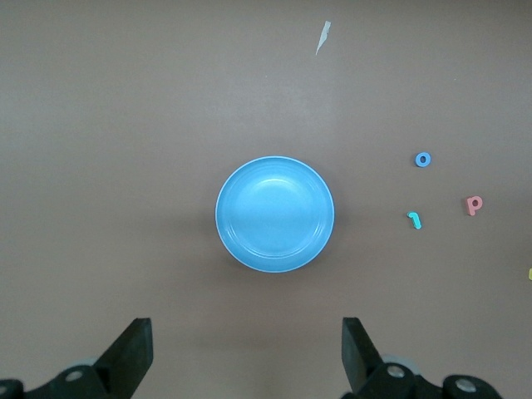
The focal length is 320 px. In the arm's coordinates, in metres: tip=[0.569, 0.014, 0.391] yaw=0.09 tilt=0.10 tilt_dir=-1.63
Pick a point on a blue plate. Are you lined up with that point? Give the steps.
Blue plate: pixel (274, 205)
Where the gripper would land: (265, 197)
Error right in the image ≈ 0.015 m
Error up in the image ≈ -0.013 m
Image right, in the arm's axes = (cos(yaw), sin(yaw)) = (cos(0.09), sin(0.09)) = (0.996, 0.090)
Image up, in the arm's axes = (-sin(yaw), cos(yaw)) = (-0.090, 0.996)
Move = error right × image right + error up × image up = 0.015 × (0.996, 0.090) + (-0.013) × (-0.090, 0.996) = (0.016, -0.012) m
Target = tip + move = (0.569, 0.014) + (0.016, -0.012) = (0.585, 0.002) m
Distance to move = √(0.016² + (-0.012)²) = 0.02000 m
Lined up (within 0.02 m)? 0.02000 ≥ 0.02, so no
